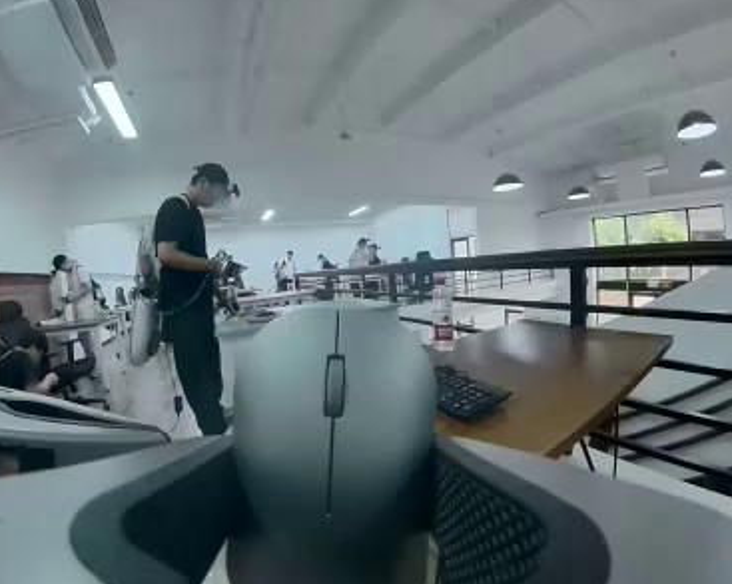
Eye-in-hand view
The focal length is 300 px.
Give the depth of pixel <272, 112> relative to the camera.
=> roughly 407.7 cm
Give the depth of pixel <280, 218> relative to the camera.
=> roughly 501.4 cm
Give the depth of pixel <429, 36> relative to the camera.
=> roughly 300.9 cm
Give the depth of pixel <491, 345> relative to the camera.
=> roughly 95.2 cm
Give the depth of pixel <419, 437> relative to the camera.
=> roughly 8.7 cm
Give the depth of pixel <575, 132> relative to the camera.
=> roughly 478.7 cm
